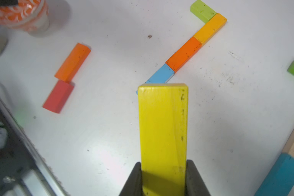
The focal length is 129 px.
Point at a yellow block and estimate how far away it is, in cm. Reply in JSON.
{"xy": [162, 125], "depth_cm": 7.5}
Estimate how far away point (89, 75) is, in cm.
28.5
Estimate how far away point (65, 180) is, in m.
0.22
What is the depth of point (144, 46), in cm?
30.5
